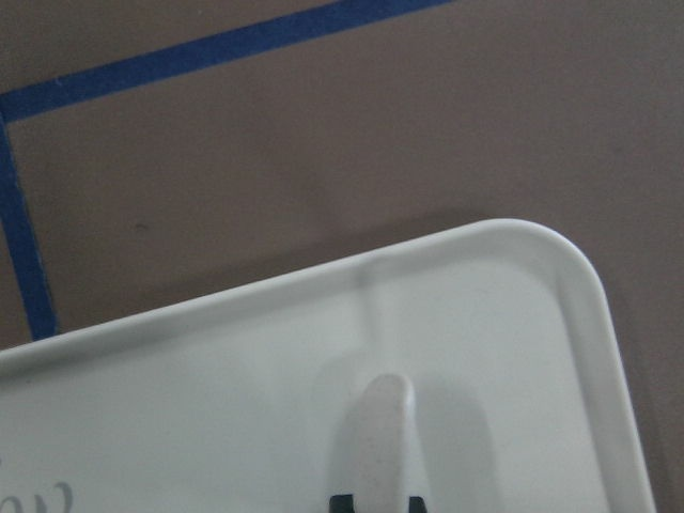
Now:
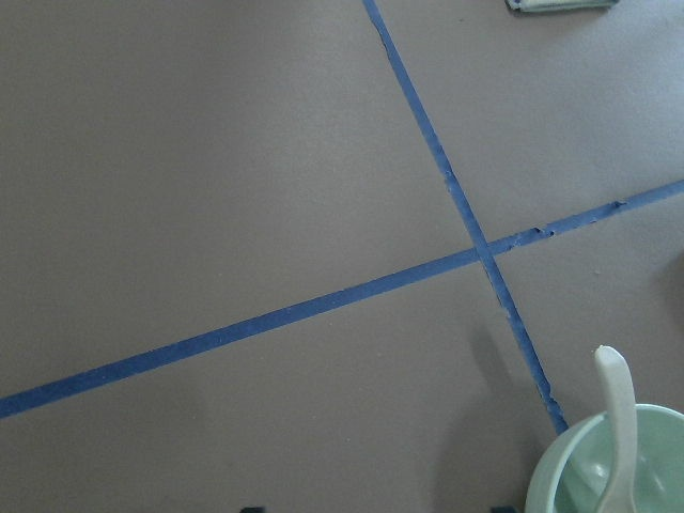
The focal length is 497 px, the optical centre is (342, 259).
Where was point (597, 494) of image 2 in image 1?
out of view
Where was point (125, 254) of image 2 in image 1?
out of view
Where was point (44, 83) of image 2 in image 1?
out of view
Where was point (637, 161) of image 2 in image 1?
out of view
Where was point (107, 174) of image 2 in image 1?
out of view
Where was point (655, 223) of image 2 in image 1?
out of view
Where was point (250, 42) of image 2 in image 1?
out of view
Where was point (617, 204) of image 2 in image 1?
out of view
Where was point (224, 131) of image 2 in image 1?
out of view
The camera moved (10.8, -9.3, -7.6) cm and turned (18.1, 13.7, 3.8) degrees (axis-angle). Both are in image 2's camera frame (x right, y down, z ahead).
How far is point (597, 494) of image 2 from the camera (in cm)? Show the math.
Same point in image 1: out of view, so can't triangulate
Depth by eye ~ 29.2 cm
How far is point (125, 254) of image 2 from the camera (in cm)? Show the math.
Same point in image 1: out of view, so can't triangulate
Depth by eye ~ 28.4 cm
